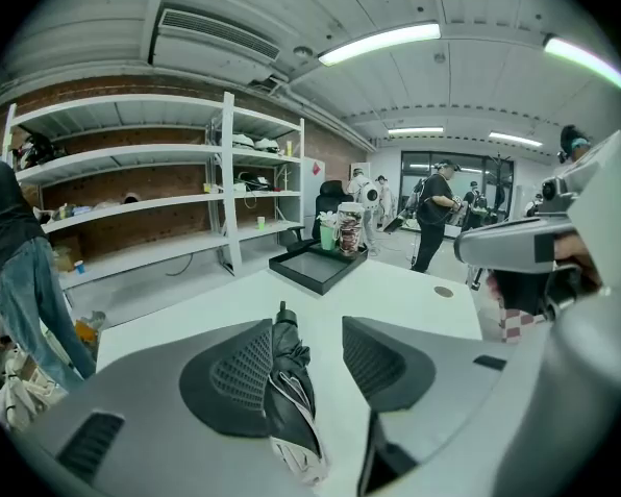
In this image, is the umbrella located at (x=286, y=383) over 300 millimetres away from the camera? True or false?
false
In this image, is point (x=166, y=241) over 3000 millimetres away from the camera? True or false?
false
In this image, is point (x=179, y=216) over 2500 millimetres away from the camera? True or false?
false
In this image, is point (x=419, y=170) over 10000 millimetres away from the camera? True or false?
false
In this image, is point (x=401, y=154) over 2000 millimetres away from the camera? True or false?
true
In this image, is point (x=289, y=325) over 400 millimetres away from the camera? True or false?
false
